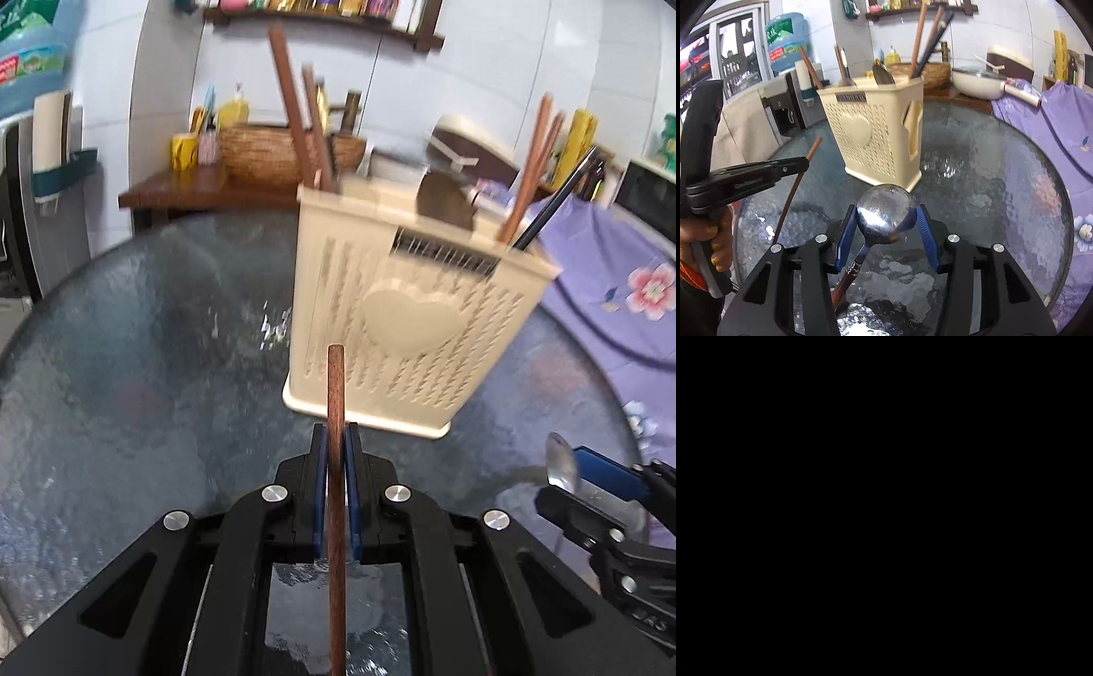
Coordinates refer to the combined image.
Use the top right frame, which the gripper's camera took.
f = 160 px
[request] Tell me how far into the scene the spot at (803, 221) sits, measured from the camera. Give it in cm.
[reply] 21.7 centimeters
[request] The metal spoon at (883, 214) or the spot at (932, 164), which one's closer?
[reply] the metal spoon at (883, 214)
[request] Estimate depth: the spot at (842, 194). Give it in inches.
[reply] 10.1 inches
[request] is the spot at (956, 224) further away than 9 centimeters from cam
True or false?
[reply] true
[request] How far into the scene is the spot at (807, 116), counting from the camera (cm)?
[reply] 84.7 centimeters
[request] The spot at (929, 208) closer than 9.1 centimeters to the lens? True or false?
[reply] false
